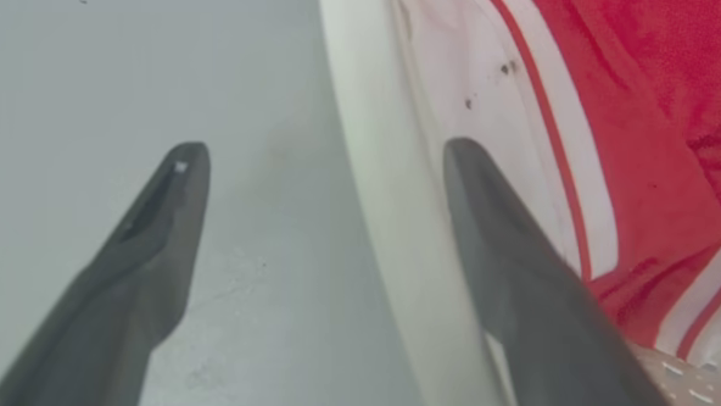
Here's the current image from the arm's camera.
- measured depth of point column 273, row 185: 0.243 metres
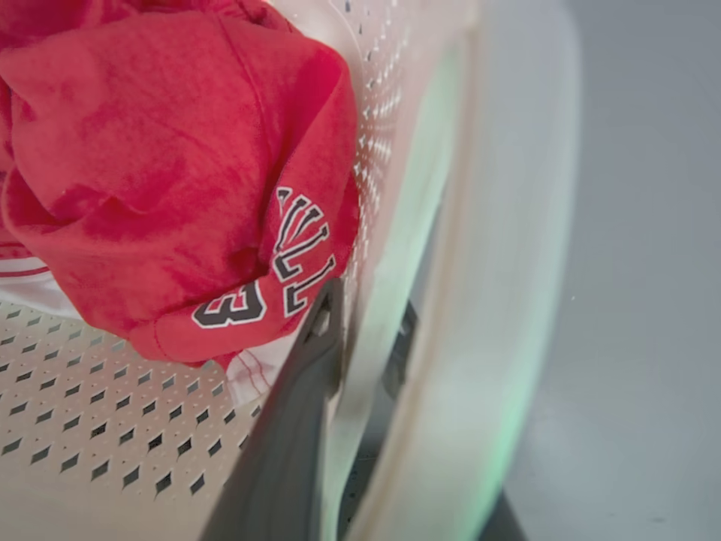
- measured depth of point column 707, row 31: 0.215 metres
